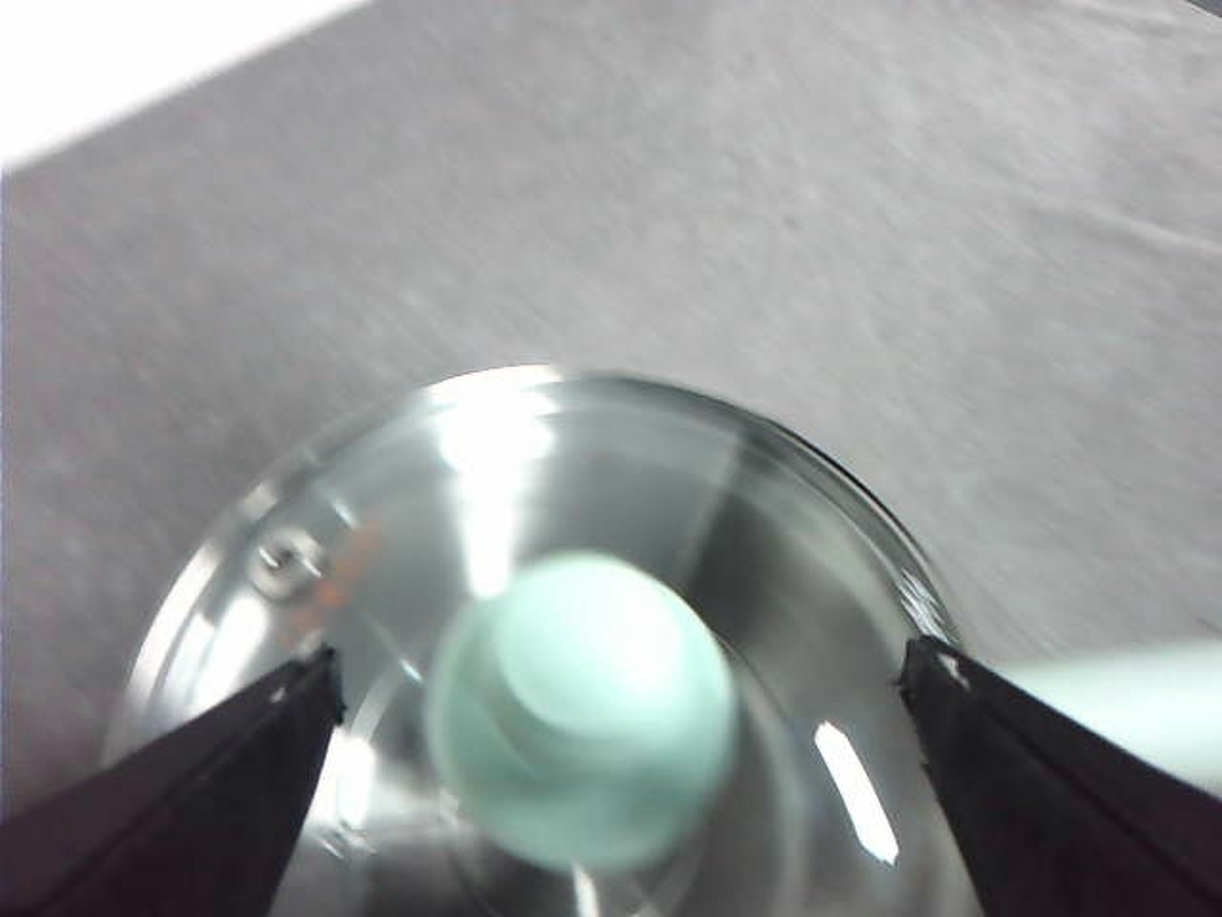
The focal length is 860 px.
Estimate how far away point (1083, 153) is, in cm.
48.2
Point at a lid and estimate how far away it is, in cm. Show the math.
Location: (554, 648)
Endpoints: (480, 602), (687, 832)
Apparent size = √((687 - 480)² + (832 - 602)²) = 309 px
True size ≈ 4.7 cm
Distance = focal length × true size / apparent size = 860 × 4.7 / 309 = 13.1 cm
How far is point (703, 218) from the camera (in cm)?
43.5
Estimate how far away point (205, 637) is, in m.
0.159
